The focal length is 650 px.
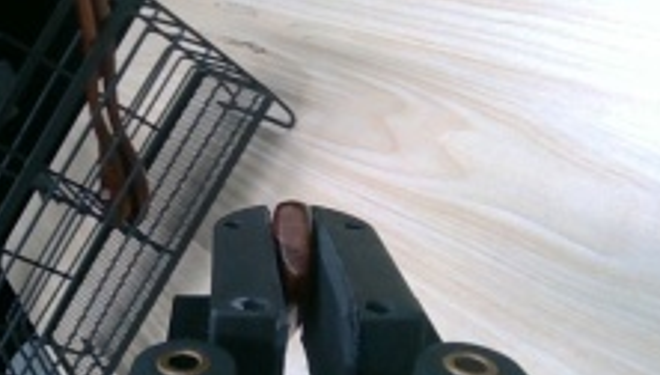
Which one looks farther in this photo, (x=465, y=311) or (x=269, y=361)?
(x=465, y=311)

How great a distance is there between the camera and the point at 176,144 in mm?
449

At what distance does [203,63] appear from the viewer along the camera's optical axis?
398 millimetres

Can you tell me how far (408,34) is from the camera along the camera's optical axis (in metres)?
0.36

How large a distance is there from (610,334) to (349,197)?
0.14 meters

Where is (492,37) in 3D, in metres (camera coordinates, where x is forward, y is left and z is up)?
(0.322, -0.074, 0.070)

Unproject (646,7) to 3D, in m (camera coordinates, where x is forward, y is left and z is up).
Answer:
(0.284, -0.123, 0.071)

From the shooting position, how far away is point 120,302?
412 mm

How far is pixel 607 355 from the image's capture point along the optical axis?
236 mm

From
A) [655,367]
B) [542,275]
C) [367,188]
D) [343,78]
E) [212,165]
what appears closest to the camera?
[655,367]

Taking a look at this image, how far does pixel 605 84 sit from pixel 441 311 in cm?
11.1

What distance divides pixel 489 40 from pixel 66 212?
348mm

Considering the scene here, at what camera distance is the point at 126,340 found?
344mm

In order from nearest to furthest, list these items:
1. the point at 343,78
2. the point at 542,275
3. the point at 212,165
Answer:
the point at 542,275 < the point at 343,78 < the point at 212,165

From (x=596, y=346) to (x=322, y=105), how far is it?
0.19 meters

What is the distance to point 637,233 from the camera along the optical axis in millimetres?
248

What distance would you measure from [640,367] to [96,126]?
0.25 m

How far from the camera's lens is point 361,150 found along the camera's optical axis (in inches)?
13.46

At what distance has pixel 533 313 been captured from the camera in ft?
0.84

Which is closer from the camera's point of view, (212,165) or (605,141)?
(605,141)

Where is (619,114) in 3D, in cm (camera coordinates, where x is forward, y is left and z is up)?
(27.1, -10.9, 2.8)

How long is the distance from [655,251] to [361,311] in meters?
0.20

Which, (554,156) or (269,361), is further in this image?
(554,156)
